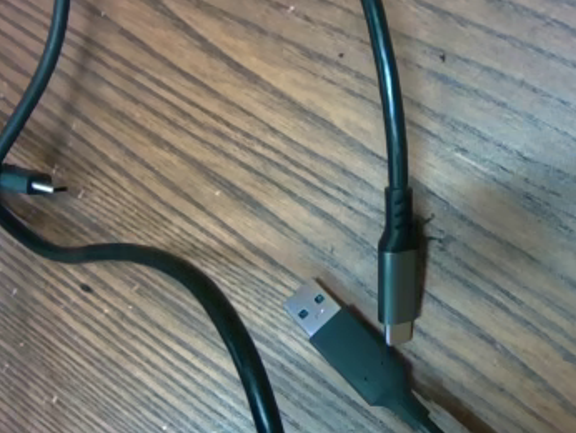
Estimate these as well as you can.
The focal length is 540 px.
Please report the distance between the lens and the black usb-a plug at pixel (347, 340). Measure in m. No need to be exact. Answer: About 0.15 m.
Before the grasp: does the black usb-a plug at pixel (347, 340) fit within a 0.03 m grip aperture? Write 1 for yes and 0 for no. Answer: 1
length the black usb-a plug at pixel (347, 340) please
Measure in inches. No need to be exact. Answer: It measures roughly 2 in.
